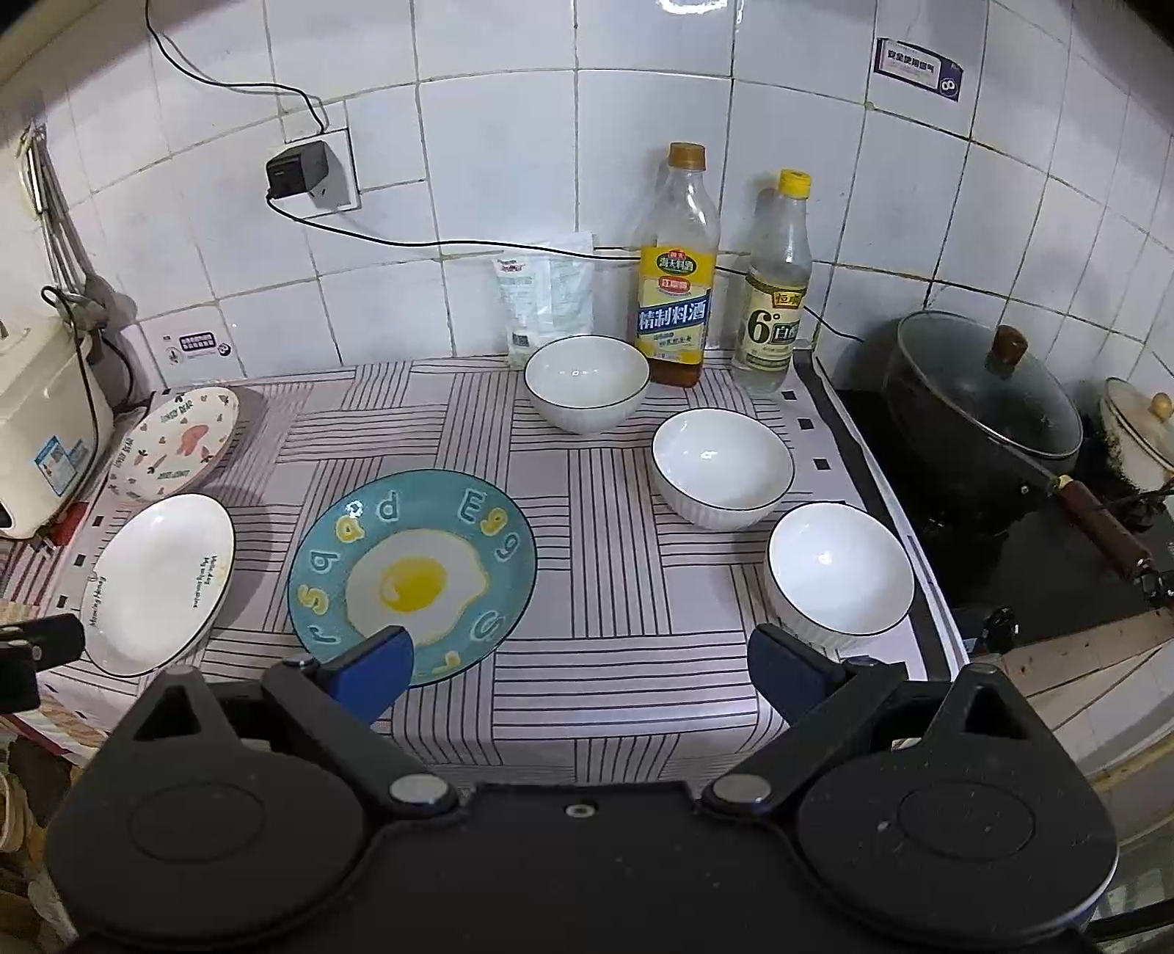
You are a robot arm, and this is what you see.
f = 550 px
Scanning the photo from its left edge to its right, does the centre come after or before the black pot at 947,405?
before
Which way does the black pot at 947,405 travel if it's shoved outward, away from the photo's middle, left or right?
right
